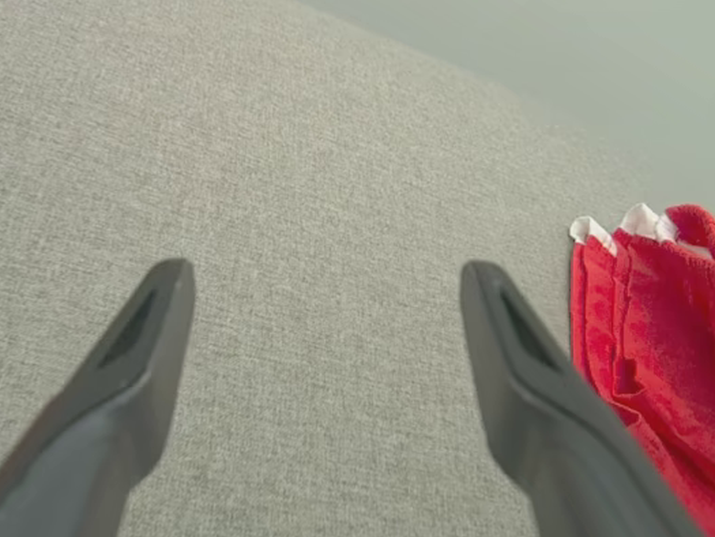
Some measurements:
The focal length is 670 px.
**Question:** Find the depth of the surface at (105, 175). In cm, please.
**Answer:** ~23.6 centimeters.

**Question:** How far is the surface at (105, 175) from the surface at (25, 51) (cm)?
**Answer:** ~7.3 centimeters.

**Question:** camera to the surface at (87, 116) distance pls
In cm, please.
**Answer:** ~25.0 centimeters.

**Question:** is the camera less than 20 centimeters away from the surface at (416, 251)
(yes/no)
**Answer:** No.

**Question:** the depth at the surface at (624, 180) (cm)?
**Answer:** ~45.6 centimeters.

**Question:** Estimate the camera's range to the surface at (25, 51). In cm, please.
**Answer:** ~25.8 centimeters.

**Question:** how far between the surface at (416, 251) and the surface at (21, 518)
In cm, please.
**Answer:** ~23.7 centimeters.

**Question:** What is the depth value of the surface at (21, 518) (cm)?
**Answer:** ~6.3 centimeters.

